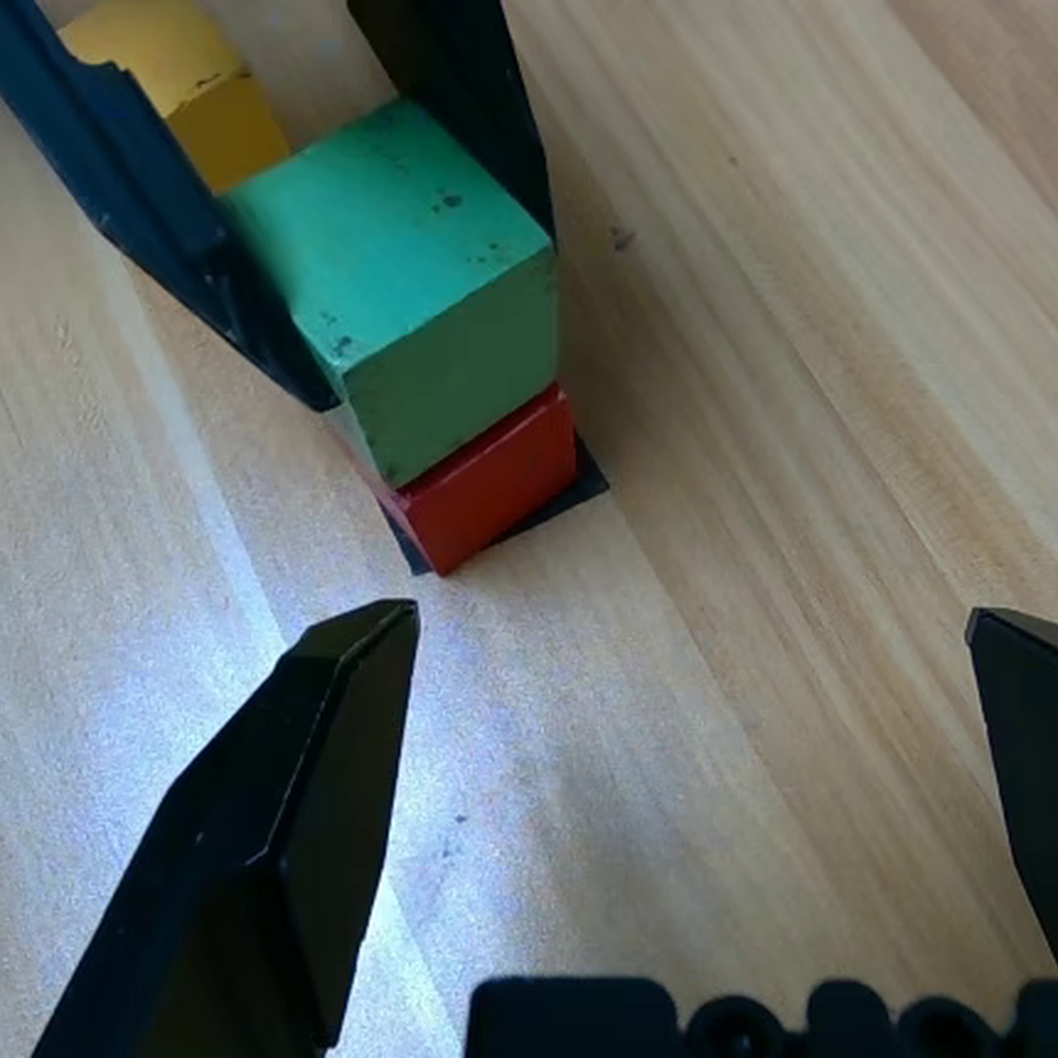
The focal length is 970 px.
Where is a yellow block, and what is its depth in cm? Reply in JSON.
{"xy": [168, 43], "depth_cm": 22.4}
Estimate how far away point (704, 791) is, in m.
0.199
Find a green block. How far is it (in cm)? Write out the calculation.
Location: (409, 269)
Edge pixels: (334, 135), (500, 417)
Apparent span = √((500 − 334)² + (417 − 135)²) = 327 px
Actual span ≈ 5.4 cm
Depth = focal length × actual span / apparent span = 970 × 5.4 / 327 = 16.0 cm
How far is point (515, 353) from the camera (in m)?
0.170
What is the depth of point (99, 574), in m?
0.219
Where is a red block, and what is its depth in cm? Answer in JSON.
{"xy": [513, 468], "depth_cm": 19.9}
